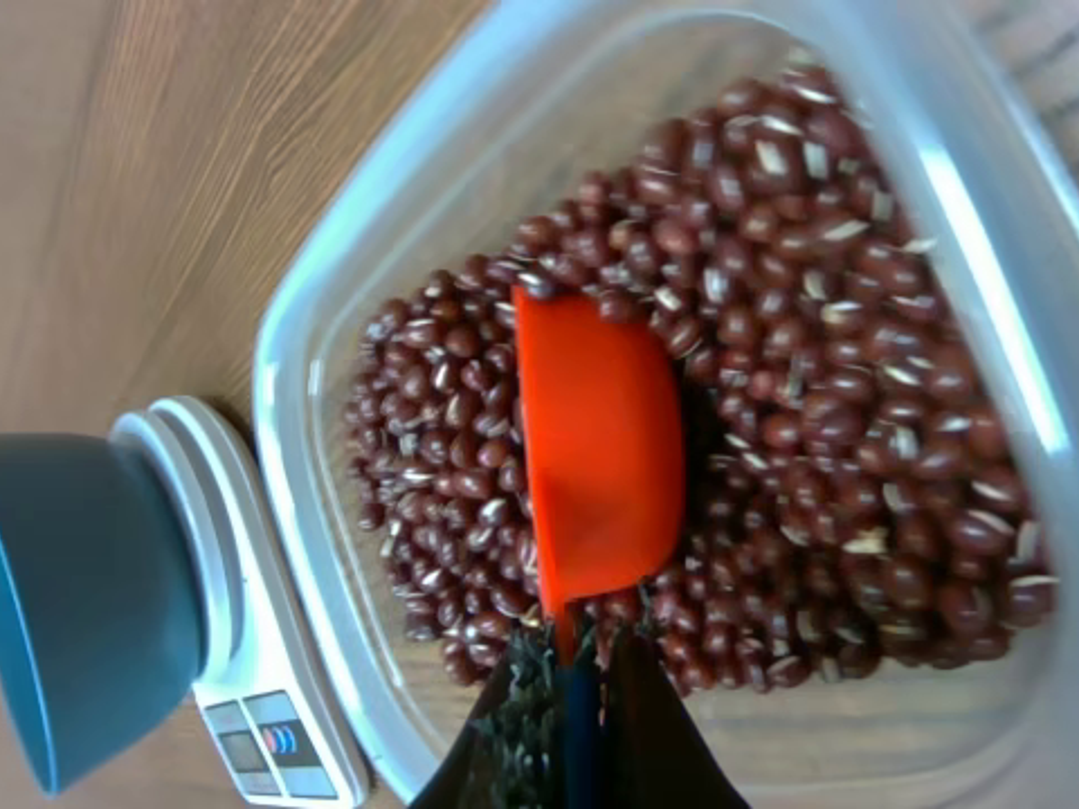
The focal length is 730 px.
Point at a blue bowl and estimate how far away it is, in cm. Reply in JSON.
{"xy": [73, 538], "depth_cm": 28.7}
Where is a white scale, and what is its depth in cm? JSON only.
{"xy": [286, 744], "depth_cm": 34.7}
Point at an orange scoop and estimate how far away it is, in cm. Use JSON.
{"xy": [596, 374], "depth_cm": 12.0}
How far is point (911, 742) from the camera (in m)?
0.153
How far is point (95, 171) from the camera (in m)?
0.457
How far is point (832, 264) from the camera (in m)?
0.103
